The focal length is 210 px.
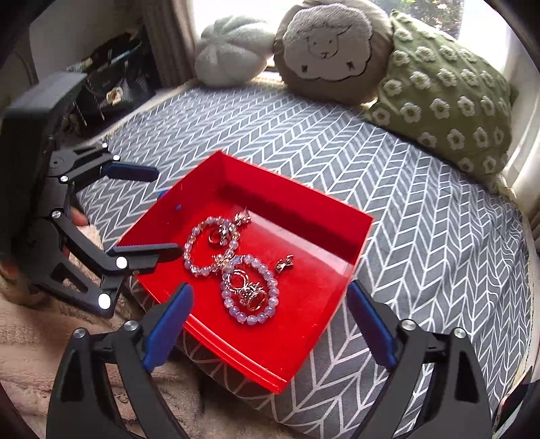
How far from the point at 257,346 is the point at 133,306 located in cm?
15.6

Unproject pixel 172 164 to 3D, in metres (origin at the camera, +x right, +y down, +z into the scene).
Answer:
(-0.171, -0.108, 0.333)

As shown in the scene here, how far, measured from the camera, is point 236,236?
233 millimetres

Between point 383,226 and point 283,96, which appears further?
point 283,96

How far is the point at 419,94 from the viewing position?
28.2cm

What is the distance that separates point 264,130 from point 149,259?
0.336 m

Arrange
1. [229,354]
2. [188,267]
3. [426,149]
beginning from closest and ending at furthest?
[229,354], [188,267], [426,149]

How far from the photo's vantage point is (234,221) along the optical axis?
245 mm

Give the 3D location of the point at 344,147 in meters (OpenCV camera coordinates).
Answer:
(0.136, -0.138, 0.338)

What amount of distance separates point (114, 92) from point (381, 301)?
2.734ft

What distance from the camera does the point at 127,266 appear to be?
104mm

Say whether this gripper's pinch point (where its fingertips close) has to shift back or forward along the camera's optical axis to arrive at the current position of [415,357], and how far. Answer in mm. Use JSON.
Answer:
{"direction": "back", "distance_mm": 81}

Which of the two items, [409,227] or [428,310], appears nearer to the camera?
[428,310]

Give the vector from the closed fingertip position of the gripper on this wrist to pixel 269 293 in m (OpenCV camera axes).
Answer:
(0.000, 0.031, 0.066)

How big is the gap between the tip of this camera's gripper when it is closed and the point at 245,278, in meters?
0.083

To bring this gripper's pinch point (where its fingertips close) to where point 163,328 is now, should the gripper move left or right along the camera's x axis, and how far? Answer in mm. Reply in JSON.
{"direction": "left", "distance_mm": 46}

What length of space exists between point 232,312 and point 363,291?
5.16 inches

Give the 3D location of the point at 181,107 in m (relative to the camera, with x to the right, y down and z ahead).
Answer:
(-0.250, -0.337, 0.492)

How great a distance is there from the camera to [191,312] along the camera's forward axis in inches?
7.45

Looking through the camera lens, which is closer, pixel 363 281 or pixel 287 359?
pixel 287 359

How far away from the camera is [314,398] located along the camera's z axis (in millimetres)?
136

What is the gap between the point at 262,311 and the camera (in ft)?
0.615

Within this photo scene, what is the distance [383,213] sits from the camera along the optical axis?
251 mm

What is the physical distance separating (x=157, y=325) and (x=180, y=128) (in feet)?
1.510

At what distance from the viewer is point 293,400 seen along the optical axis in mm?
136

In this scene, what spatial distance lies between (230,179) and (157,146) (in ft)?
0.758

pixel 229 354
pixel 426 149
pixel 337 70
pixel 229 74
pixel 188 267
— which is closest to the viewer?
pixel 229 354
